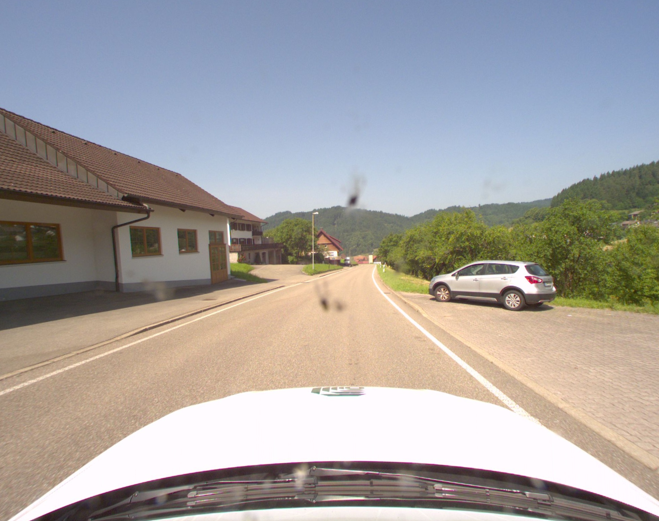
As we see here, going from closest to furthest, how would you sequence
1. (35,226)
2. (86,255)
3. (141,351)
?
(141,351)
(35,226)
(86,255)

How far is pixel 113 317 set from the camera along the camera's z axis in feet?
30.9

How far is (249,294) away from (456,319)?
1080 cm

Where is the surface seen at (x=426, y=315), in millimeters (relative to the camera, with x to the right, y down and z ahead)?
(2825, 1585, 9411)

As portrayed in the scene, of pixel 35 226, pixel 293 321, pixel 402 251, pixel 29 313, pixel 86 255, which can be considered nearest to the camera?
pixel 293 321

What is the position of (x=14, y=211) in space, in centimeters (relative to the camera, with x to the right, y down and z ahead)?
(-1098, -169, 1149)

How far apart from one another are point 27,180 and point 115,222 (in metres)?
4.22

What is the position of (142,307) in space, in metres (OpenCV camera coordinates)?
(-6.69, 1.66, 11.73)

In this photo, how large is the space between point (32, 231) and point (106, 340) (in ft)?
29.2

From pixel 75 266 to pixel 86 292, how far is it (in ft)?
4.04

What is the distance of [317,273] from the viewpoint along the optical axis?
46.7 m

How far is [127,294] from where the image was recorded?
48.2 ft

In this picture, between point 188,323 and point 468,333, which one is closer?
point 468,333

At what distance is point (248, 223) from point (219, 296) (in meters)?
48.8

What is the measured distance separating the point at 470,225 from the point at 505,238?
9.45 ft

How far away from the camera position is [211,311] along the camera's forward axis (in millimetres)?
11073

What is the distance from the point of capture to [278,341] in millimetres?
6480

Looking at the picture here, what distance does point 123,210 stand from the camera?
13.1 m

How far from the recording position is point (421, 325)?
807 centimetres

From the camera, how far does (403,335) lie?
689cm

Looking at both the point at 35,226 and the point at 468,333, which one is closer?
the point at 468,333

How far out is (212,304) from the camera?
1231cm
